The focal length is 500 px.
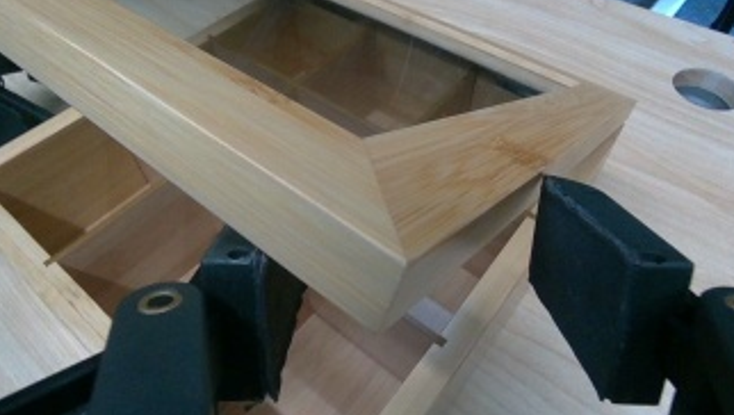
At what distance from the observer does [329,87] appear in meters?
0.283

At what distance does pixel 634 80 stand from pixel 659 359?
36.2 centimetres

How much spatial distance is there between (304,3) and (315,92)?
0.090 meters

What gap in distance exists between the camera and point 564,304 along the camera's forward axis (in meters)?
0.087

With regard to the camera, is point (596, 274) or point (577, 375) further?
point (577, 375)

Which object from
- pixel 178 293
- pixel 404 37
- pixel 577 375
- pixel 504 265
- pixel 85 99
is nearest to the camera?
pixel 178 293

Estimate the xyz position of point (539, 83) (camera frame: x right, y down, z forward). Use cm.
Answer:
(8.9, -6.5, 25.4)

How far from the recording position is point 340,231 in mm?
70

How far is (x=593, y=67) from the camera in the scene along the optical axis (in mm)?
385

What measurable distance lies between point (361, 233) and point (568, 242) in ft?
0.128

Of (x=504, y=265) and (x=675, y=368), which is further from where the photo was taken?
(x=504, y=265)

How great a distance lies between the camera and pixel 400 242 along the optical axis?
70mm

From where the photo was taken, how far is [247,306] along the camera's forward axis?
0.242ft

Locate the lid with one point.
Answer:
(231, 133)

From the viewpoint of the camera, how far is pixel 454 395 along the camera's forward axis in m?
0.234

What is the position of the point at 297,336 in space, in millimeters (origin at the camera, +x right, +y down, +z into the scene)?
(-34, 64, 248)

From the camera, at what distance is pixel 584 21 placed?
0.426 meters

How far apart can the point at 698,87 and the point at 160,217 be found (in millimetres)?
409
